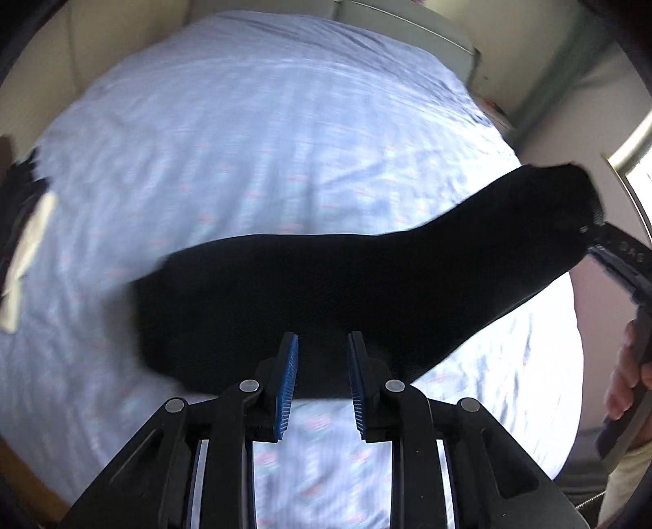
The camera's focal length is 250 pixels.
Camera-to-surface at <338, 431> range? Answer in a sentence.
Answer:
From where the picture was taken, the surface at <338, 431> is about 9.1 inches away.
Which is the more faraway one, the surface at <477, 92> or the surface at <308, 276>? Answer in a sentence.
Answer:
Seen from the camera, of the surface at <477, 92> and the surface at <308, 276> the further one is the surface at <477, 92>.
Which of these two is further from the camera: the surface at <273, 386>, the surface at <217, 340>? Answer in a sentence.
Answer:
Between the surface at <273, 386> and the surface at <217, 340>, the more distant from the lens is the surface at <217, 340>.
